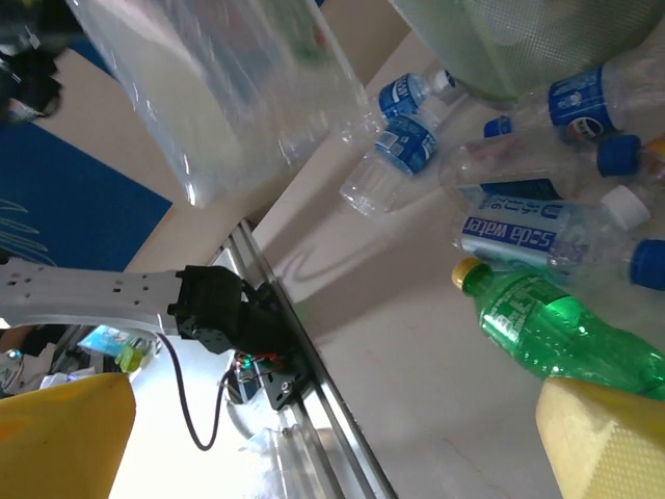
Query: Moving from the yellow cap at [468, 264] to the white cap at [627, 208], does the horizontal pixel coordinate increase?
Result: Yes.
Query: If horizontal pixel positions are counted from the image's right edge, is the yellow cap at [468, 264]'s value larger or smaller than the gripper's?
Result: Smaller.
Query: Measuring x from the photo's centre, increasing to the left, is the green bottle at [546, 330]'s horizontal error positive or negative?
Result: Negative.
